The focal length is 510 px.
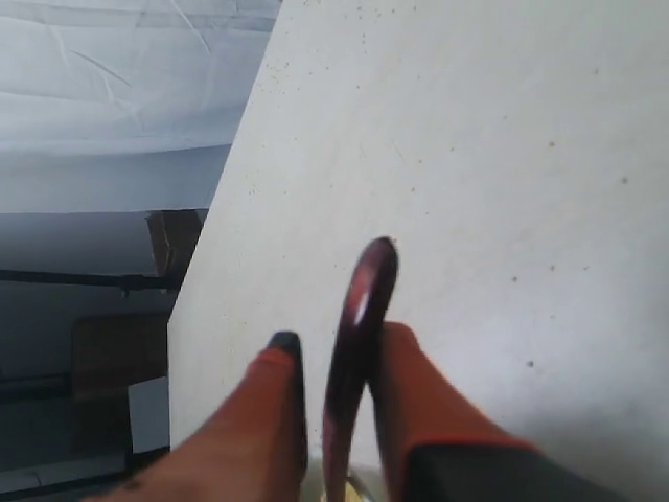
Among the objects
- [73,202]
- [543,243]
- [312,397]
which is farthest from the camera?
[73,202]

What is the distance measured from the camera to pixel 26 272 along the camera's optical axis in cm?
85.2

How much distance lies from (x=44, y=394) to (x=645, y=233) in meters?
2.409

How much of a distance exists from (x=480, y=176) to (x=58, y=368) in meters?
2.264

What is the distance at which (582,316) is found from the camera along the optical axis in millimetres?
139

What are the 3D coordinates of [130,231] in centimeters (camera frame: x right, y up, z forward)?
(-44.0, -0.6, 112.4)

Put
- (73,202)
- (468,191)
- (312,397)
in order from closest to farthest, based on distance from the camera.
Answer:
1. (468,191)
2. (312,397)
3. (73,202)

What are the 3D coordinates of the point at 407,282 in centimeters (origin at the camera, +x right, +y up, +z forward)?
(3.1, -2.3, 21.7)

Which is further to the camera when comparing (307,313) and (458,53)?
(307,313)

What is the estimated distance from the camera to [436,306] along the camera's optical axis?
7.80 inches

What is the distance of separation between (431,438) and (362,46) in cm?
22.7

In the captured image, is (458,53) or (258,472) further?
(458,53)

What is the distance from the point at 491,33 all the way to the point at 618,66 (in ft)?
0.177

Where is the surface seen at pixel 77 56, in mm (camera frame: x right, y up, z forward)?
(-272, 183, 555)

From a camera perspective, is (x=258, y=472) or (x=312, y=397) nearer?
(x=258, y=472)

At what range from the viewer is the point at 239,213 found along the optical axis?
48.0cm

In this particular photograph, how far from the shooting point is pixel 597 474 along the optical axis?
134 mm

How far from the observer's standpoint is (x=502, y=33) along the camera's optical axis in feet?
0.565

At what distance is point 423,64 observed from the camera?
8.38 inches

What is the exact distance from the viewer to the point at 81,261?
1159mm

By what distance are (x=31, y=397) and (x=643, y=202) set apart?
241.7cm

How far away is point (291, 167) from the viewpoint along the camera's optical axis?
0.357m

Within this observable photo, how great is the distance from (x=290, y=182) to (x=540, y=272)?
0.229 meters
